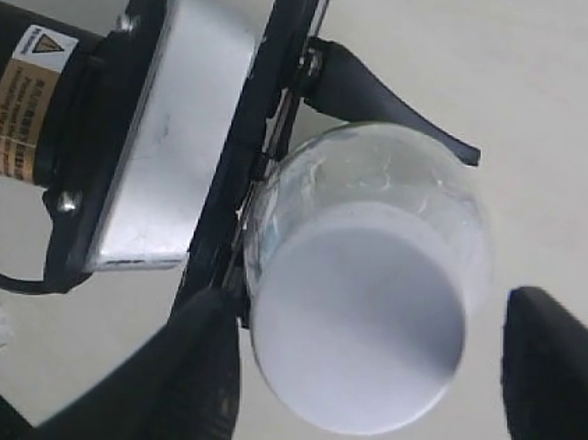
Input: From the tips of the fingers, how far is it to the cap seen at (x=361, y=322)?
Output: That's about 0.5 cm.
